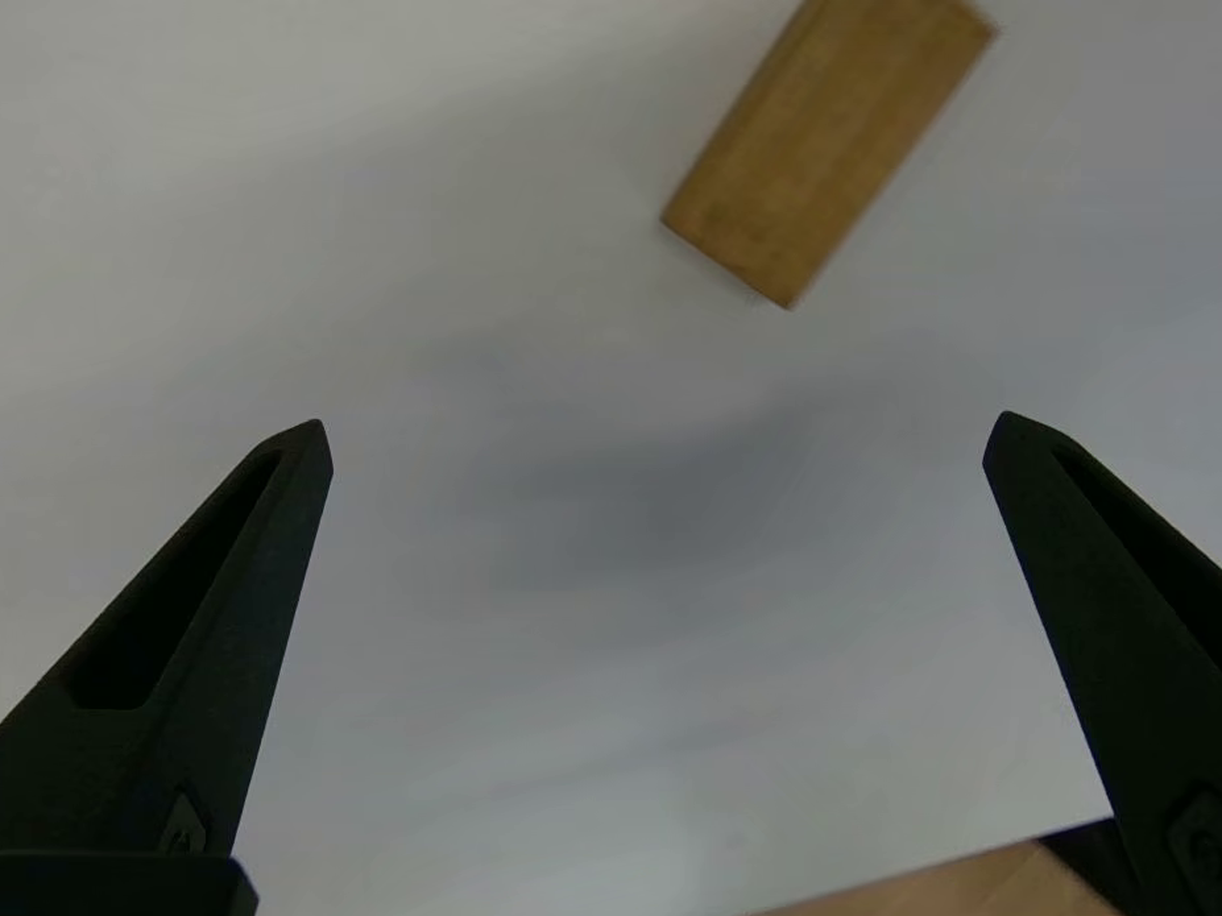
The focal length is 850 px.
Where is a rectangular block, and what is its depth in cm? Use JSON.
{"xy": [865, 67], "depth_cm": 20.1}
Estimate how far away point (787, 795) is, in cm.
31.4
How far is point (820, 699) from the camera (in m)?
0.299
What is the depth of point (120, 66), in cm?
19.8
